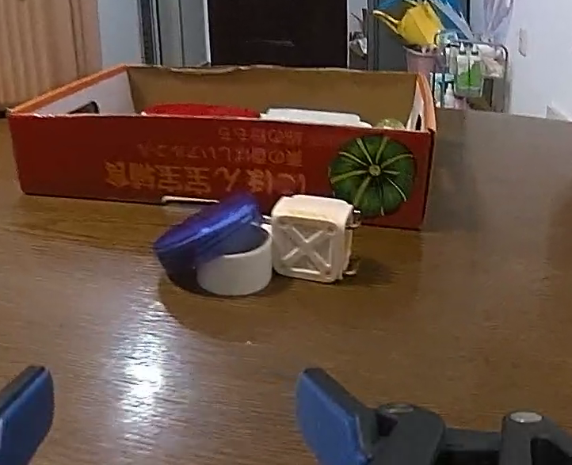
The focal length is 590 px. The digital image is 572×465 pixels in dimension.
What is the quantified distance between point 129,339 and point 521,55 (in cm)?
194.1

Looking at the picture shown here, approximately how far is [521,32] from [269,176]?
179.8cm

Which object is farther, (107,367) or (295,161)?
(295,161)

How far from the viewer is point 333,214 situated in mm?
333

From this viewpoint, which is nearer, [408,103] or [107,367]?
[107,367]

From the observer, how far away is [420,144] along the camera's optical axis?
38.1cm

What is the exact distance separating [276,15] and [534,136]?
176.65 inches

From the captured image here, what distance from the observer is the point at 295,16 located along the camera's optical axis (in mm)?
4766

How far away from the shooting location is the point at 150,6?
12.292 ft

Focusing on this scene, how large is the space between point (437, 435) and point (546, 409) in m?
0.182

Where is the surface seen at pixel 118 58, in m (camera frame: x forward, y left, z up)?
(3.304, 0.972, 1.046)

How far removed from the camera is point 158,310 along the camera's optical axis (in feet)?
1.023

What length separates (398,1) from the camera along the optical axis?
2.790m

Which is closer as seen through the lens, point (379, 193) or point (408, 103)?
point (379, 193)

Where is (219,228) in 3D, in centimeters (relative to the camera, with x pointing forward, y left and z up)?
(31.6, 3.6, 0.2)

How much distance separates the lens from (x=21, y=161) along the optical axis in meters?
0.446

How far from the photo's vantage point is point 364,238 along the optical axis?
397mm

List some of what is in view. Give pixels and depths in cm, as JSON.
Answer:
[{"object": "red cardboard box", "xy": [222, 162], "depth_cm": 41.3}]
